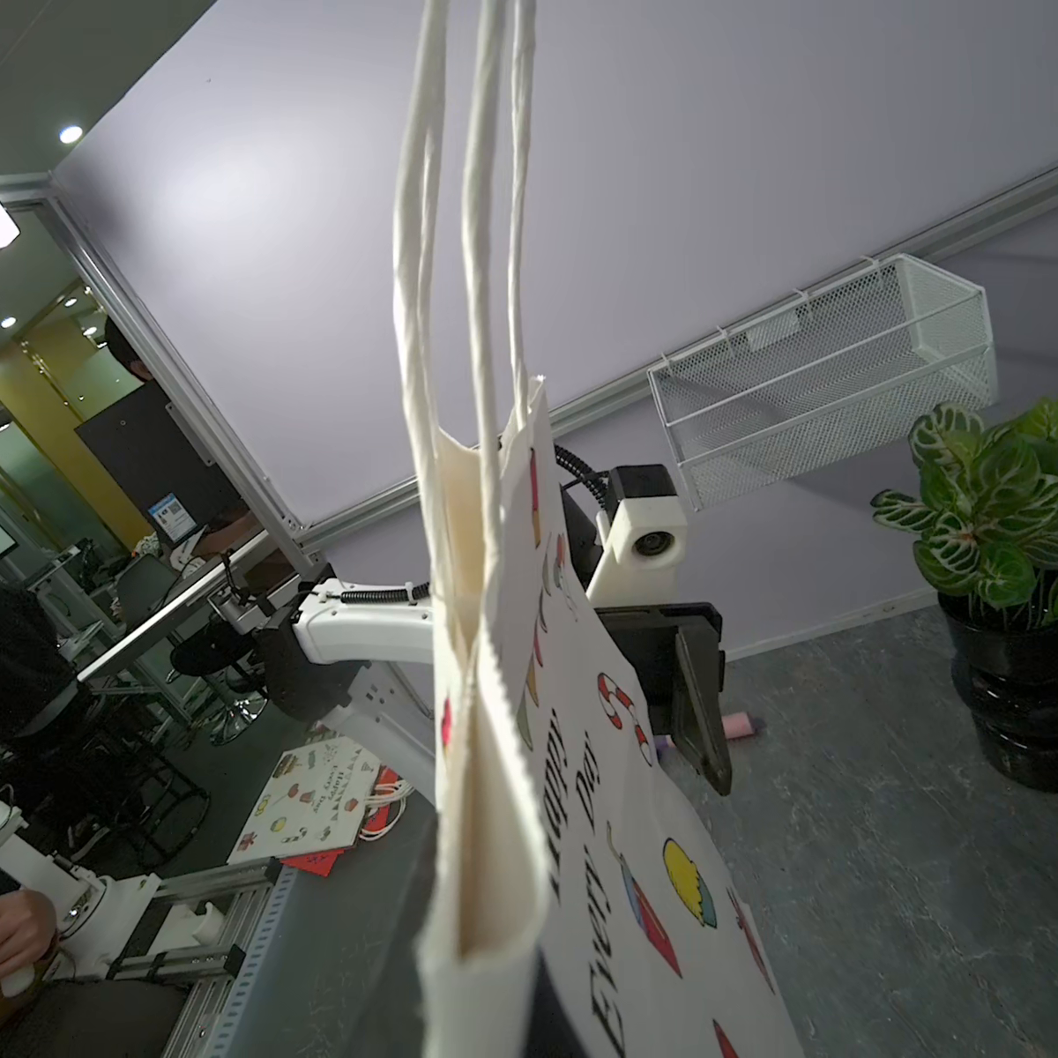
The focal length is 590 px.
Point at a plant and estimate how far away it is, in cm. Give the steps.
Pixel: (1034, 490)
Edges: (1025, 414), (1046, 623)
Size in pixels = √((1046 - 1025)² + (623 - 414)²) = 210 px
Physical size ≈ 15.1 cm
Depth = focal length × physical size / size in pixels = 590 × 15.1 / 210 = 42.4 cm
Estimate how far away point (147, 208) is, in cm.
72.7
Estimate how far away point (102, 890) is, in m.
1.002
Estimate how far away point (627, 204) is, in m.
0.630
